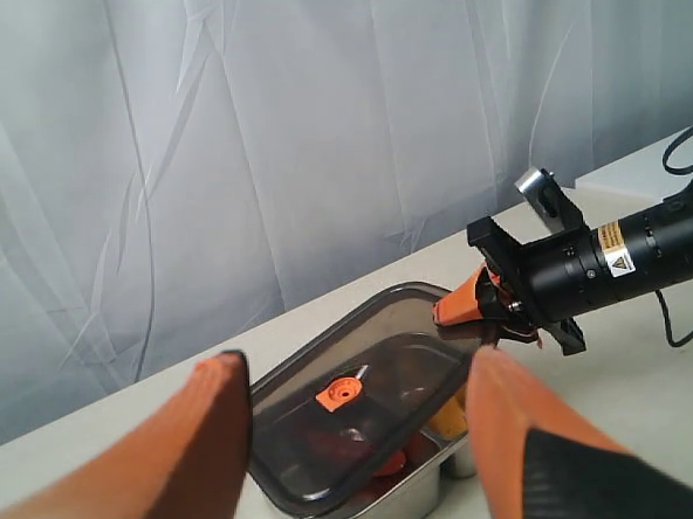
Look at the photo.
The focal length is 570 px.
1. farther from camera: the lunch box near (383, 518) or the point at (8, 386)?
The point at (8, 386)
2. How far is the point at (611, 350) from where the picture was taken?
Approximately 0.605 meters
3. Camera-wise, the point at (306, 324) or the point at (571, 91), which is closer?
The point at (306, 324)
4. Judge whether the point at (513, 286) lies more than 0.6 meters away from the camera.
No
5. 2 meters: is the point at (170, 206) farther than that from the camera?
No
6. Could you tell me how far apart the point at (130, 140) and the lunch box near (383, 518) really are?
Approximately 0.516 meters
